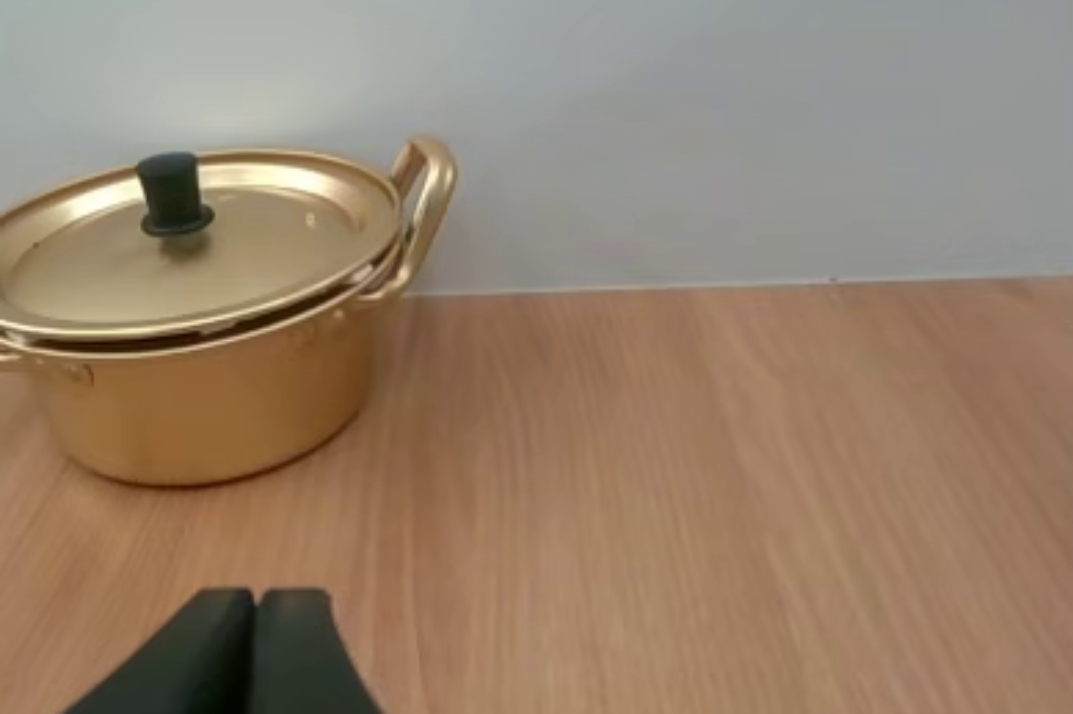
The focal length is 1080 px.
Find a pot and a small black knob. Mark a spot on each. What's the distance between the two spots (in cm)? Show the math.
Pot: pixel (188, 307), depth ≈ 35.1 cm
Small black knob: pixel (172, 172), depth ≈ 38.8 cm
Offset across the image ≈ 5.2 cm
Depth offset = 38.8 − 35.1 = 3.7 cm
Distance = √(offset across the image² + depth offset²) = √(5.2² + 3.7²) = 6.4 cm
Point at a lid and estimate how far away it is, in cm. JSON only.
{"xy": [177, 241], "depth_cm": 39.7}
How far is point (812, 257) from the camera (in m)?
0.475
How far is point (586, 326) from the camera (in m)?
0.465
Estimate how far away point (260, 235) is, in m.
0.398
